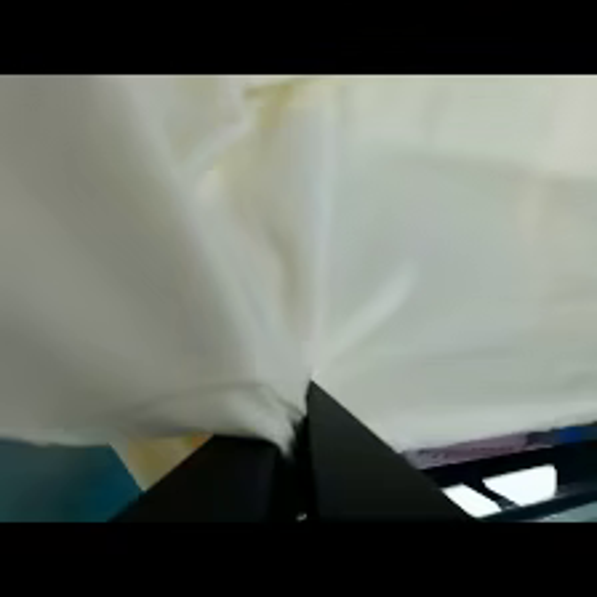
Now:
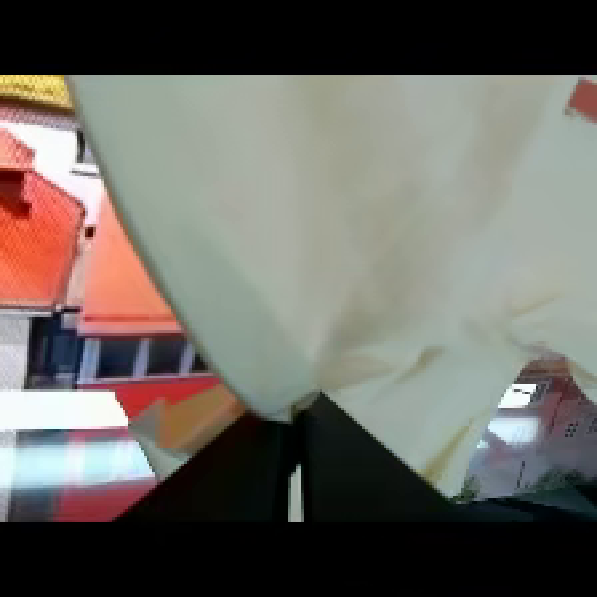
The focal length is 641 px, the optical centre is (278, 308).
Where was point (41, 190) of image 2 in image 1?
out of view
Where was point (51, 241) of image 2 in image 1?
out of view
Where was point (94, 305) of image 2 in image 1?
out of view
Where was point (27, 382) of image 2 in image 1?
out of view
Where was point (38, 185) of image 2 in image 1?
out of view
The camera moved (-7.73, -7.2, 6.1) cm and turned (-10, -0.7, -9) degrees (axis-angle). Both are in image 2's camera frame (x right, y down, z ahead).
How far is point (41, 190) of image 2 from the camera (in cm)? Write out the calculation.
Match in image 1: out of view, so can't triangulate
Depth: about 16.6 cm
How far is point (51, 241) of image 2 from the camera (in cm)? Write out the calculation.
Match in image 1: out of view, so can't triangulate
Depth: about 17.3 cm
